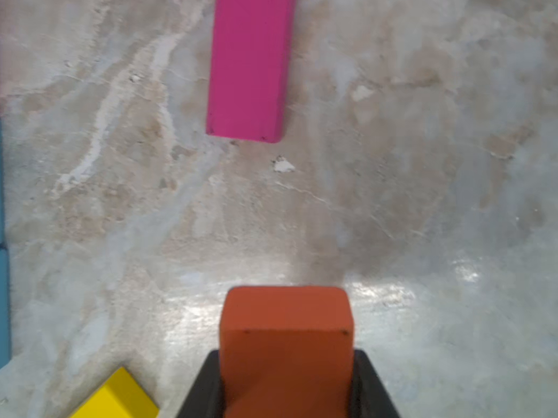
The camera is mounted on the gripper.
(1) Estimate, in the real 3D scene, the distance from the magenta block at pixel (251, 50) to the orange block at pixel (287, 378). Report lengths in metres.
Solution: 0.105 m
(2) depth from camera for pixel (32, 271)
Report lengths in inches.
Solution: 7.6 in
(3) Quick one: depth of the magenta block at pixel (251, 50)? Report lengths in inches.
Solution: 5.3 in
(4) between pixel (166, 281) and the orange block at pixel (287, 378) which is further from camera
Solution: Pixel (166, 281)
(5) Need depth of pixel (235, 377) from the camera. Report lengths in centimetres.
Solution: 8.8 cm
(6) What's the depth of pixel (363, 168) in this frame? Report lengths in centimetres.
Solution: 15.0 cm
